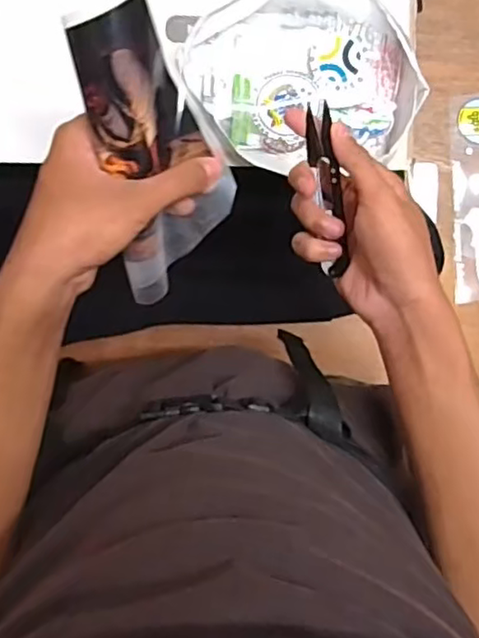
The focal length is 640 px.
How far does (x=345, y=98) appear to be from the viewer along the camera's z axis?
53.2 centimetres

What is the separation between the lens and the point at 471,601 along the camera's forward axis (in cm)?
41.3

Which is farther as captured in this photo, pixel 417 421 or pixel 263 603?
pixel 417 421

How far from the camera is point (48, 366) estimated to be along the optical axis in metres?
0.385

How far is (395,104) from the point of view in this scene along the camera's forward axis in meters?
0.539

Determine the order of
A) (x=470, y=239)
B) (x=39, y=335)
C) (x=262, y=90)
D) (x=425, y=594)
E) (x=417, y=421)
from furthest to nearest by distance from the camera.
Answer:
(x=470, y=239)
(x=262, y=90)
(x=417, y=421)
(x=39, y=335)
(x=425, y=594)

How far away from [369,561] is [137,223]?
8.52 inches

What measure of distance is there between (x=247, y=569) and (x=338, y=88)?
39.8 cm

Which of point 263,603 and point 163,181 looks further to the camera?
point 163,181

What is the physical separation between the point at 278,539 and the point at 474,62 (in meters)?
0.631

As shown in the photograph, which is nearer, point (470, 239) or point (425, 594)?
point (425, 594)

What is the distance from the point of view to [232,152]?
0.516m

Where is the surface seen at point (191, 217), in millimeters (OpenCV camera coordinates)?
(-32, -68, 419)

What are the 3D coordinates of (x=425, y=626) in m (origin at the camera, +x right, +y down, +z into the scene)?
(0.081, 0.131, 0.293)

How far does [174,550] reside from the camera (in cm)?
30.4

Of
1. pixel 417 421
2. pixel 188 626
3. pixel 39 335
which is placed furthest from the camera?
pixel 417 421

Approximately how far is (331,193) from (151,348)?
366mm

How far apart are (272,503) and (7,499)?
155 mm

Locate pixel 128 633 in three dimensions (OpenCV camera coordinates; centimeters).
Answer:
(-4.0, 11.5, 25.9)

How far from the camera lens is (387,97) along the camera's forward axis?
0.540m

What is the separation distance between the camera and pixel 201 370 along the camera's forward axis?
0.495m

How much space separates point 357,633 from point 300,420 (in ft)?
0.607

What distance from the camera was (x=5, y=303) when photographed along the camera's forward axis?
0.354 meters
